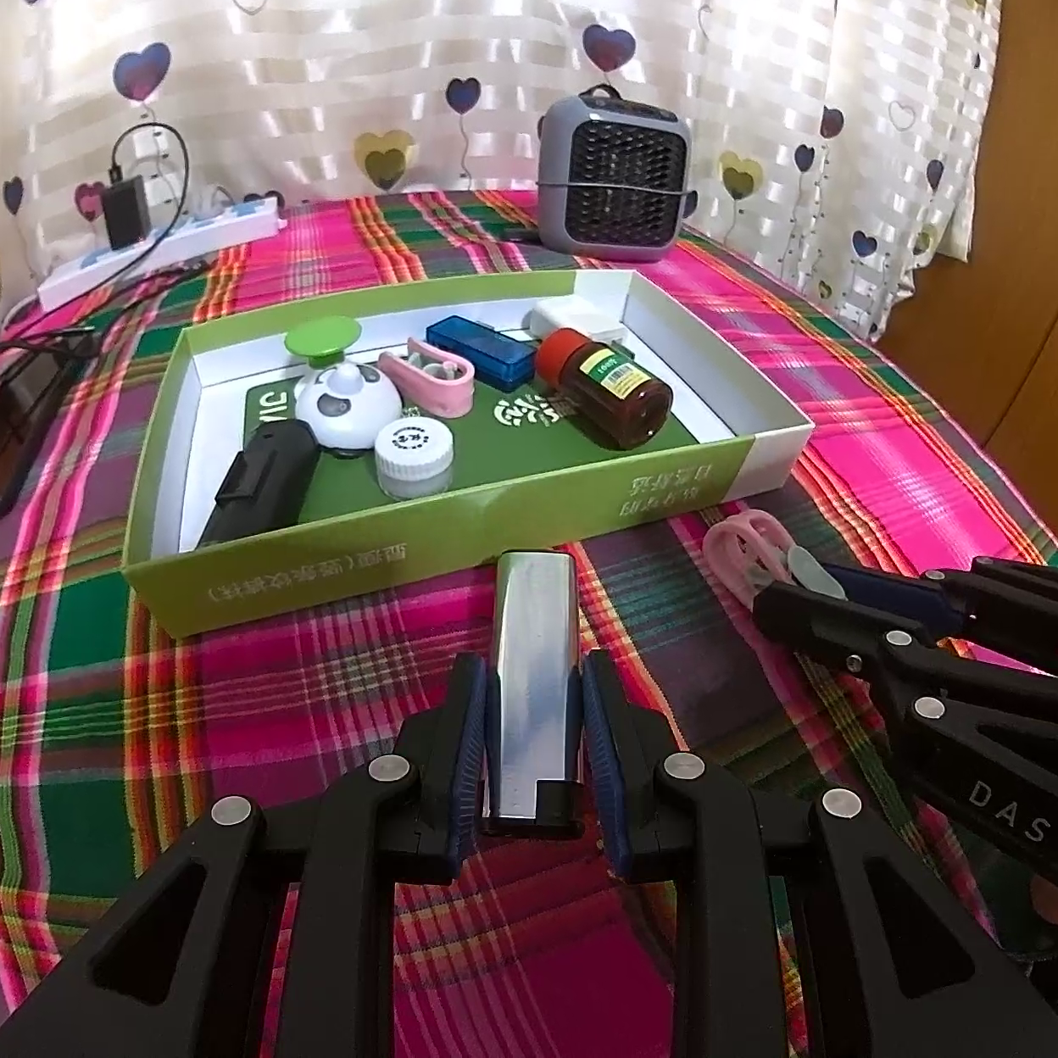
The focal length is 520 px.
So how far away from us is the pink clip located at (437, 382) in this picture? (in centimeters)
19.7
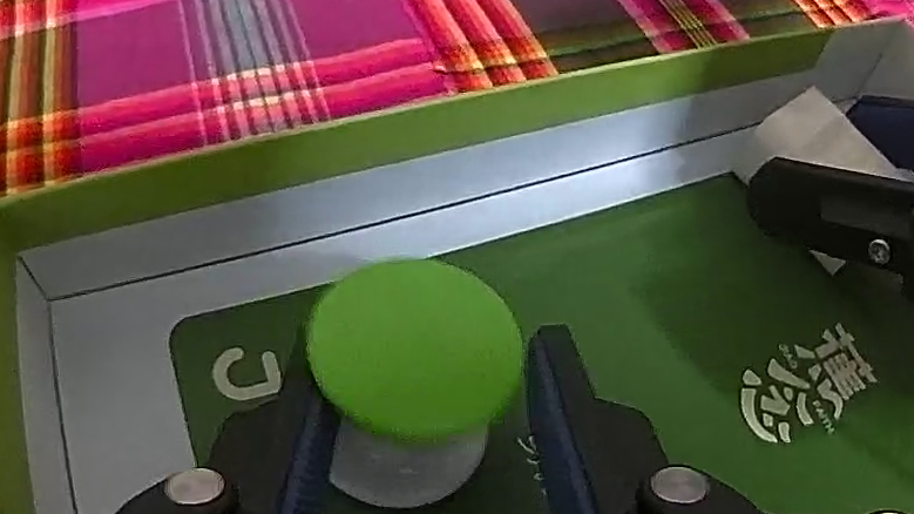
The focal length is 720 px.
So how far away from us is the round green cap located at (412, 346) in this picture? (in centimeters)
10.7
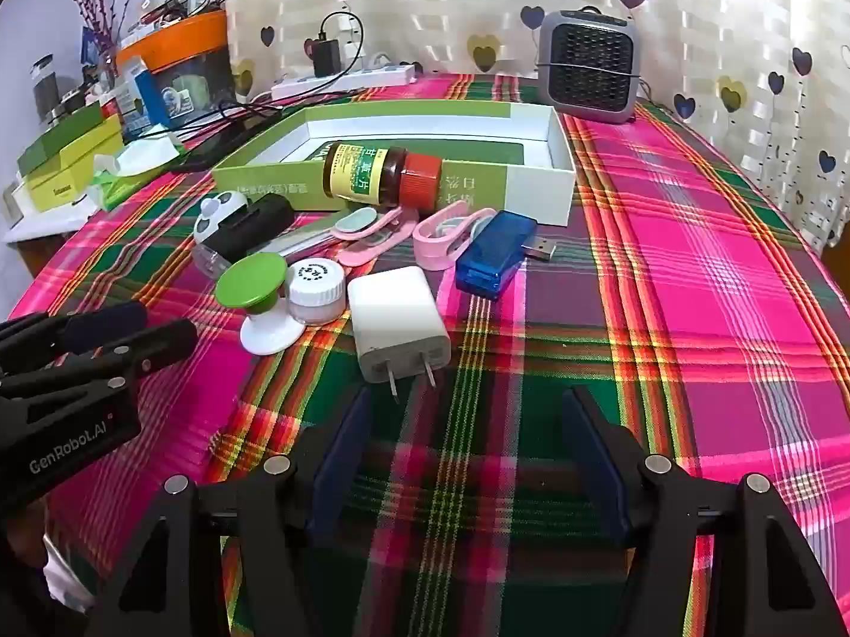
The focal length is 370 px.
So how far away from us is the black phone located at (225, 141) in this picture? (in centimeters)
33.9
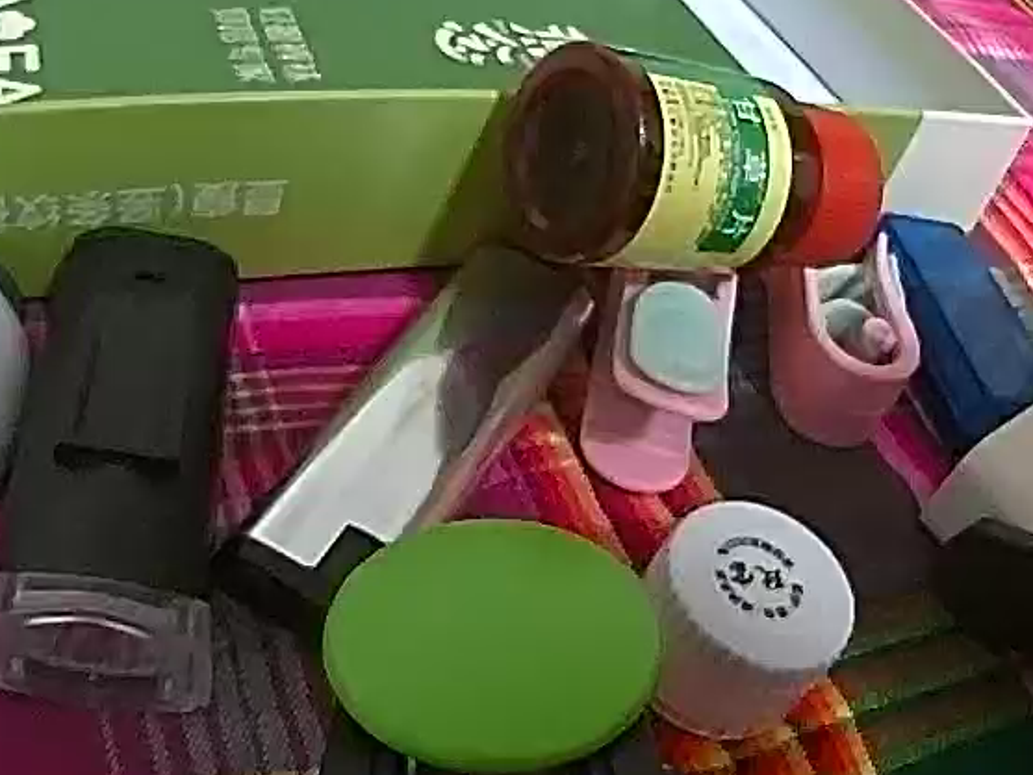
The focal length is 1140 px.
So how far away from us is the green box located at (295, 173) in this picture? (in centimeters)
16.5
